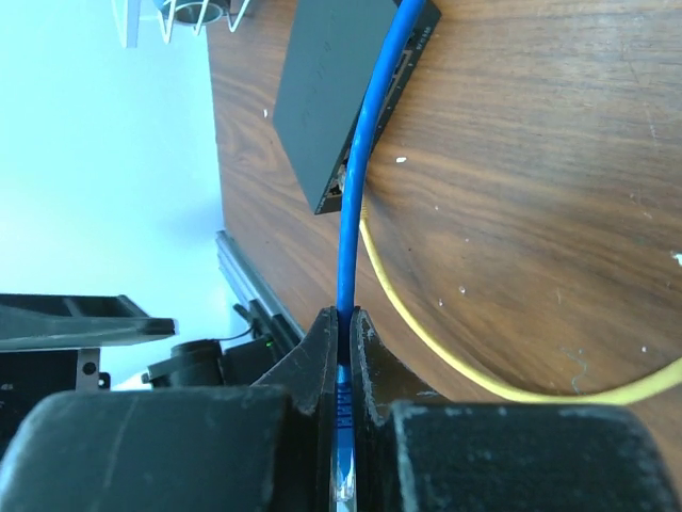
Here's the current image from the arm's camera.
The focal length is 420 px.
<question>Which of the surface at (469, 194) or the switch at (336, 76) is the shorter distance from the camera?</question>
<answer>The surface at (469, 194) is closer.</answer>
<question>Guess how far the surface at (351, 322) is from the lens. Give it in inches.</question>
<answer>Estimated at 4.8 in.</answer>
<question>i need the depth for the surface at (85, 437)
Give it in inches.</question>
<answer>I'd say 1.2 in.</answer>
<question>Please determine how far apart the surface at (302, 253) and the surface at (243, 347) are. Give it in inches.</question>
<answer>They're about 6.4 in apart.</answer>
